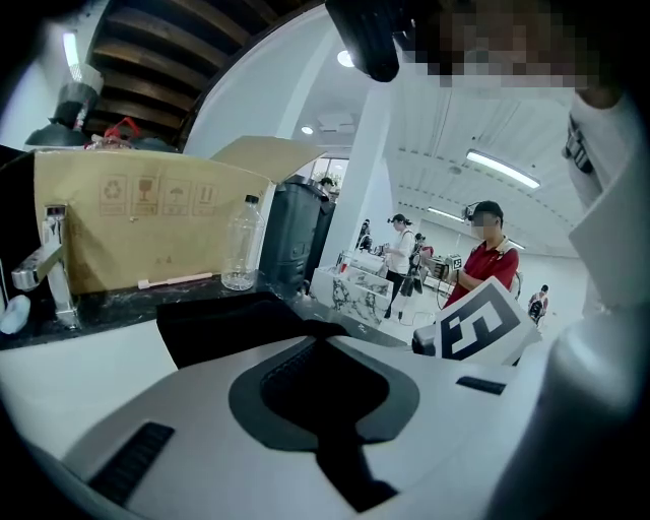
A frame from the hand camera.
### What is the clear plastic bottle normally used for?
It is normally used for holding drinks such as water.

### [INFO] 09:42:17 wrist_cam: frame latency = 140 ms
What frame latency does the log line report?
140 ms

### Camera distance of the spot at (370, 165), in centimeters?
Approximately 120.8 cm

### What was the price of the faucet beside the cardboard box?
The photo cannot show its price.

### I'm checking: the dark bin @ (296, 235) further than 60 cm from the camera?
Yes

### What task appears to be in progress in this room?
Possibly people operating or testing hand-held devices

